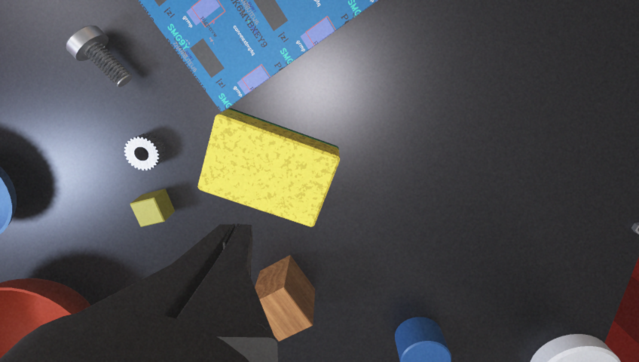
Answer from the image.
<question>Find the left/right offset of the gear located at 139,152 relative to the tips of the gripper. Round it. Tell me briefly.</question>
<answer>0.13 metres to the left to line up with the gear located at 139,152.</answer>
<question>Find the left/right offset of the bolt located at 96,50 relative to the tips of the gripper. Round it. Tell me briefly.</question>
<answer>0.14 metres to the left to line up with the bolt located at 96,50.</answer>
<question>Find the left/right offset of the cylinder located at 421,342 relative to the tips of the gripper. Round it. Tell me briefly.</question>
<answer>0.14 metres to the right to line up with the cylinder located at 421,342.</answer>
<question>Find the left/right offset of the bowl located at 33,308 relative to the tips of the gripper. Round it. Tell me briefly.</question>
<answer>0.28 metres to the left to line up with the bowl located at 33,308.</answer>
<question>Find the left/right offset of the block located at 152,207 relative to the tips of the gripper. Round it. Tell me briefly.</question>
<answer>0.12 metres to the left to line up with the block located at 152,207.</answer>
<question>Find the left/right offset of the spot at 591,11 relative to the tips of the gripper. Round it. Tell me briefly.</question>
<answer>0.25 metres to the right to line up with the spot at 591,11.</answer>
